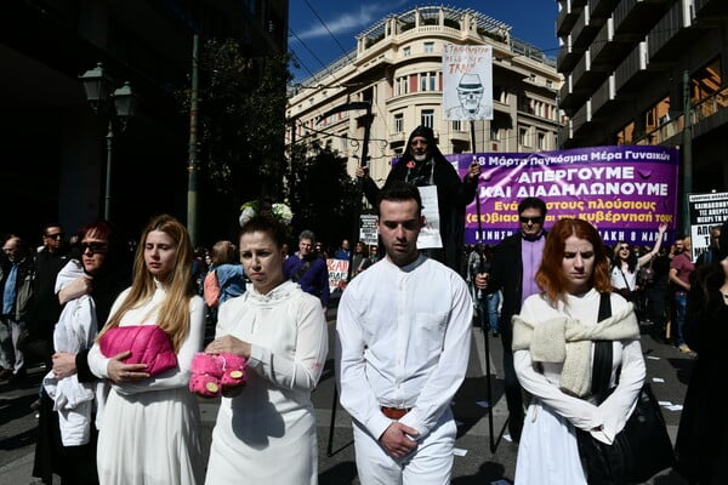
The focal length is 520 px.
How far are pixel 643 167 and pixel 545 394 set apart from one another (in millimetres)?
7270

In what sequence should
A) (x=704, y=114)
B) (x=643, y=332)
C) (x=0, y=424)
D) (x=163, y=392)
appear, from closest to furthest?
1. (x=163, y=392)
2. (x=0, y=424)
3. (x=643, y=332)
4. (x=704, y=114)

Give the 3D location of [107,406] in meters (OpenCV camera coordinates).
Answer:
(-1.23, 0.79, 2.51)

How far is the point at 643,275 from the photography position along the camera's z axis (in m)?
13.5

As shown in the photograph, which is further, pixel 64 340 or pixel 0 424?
pixel 0 424

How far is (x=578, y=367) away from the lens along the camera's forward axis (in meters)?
2.37

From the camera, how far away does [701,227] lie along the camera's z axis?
9.11 metres

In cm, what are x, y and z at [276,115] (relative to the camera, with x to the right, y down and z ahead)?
(-239, -344, 1420)

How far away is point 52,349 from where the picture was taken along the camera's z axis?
10.1 ft

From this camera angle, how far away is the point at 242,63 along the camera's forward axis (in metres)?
14.7

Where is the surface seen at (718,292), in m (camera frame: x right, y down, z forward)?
(2.01, 0.28, 2.96)

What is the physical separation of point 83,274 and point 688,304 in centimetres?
375

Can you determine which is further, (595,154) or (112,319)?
(595,154)

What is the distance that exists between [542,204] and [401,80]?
1884 inches

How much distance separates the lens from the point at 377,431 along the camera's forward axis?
2.29 metres

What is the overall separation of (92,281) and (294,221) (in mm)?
23483

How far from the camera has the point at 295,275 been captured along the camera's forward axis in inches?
267

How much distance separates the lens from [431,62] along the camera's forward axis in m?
47.9

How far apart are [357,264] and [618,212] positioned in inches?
216

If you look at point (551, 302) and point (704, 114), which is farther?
point (704, 114)

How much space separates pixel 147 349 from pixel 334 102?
58.0 metres

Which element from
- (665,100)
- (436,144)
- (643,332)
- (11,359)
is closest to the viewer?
(436,144)

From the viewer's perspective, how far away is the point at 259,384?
2.28 m
